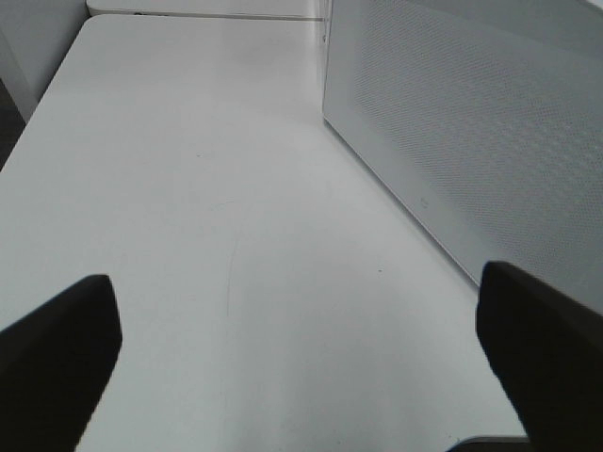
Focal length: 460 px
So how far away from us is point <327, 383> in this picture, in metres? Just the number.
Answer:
0.354
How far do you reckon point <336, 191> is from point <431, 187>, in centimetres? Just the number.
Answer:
10.4
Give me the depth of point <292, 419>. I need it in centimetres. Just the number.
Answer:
33.8
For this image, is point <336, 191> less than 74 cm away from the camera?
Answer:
yes
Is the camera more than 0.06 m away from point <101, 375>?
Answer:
yes
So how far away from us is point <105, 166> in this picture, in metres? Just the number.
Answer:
0.494
